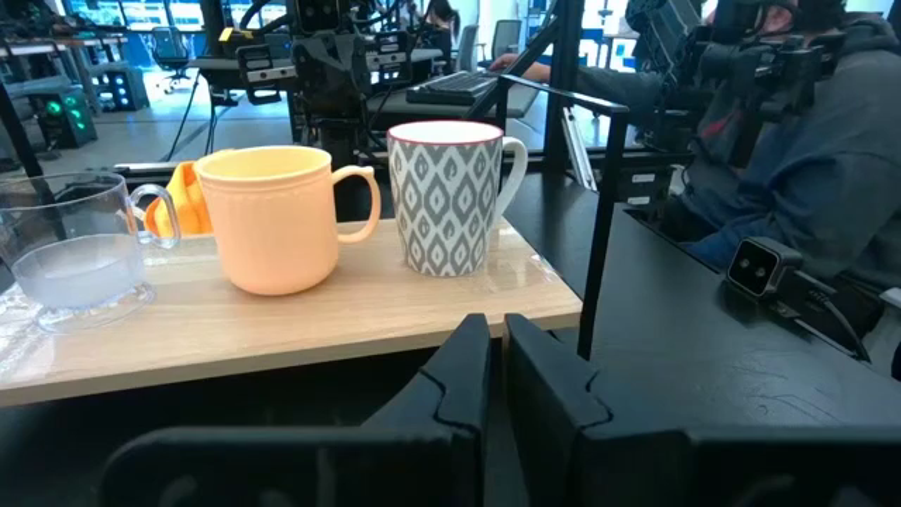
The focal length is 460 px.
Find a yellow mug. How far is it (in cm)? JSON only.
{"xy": [275, 213], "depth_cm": 28.9}
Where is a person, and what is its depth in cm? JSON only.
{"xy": [789, 155], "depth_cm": 64.6}
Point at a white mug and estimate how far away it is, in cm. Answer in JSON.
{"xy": [449, 196], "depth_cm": 31.5}
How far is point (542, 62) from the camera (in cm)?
80.1
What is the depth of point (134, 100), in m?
5.322
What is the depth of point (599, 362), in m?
0.339
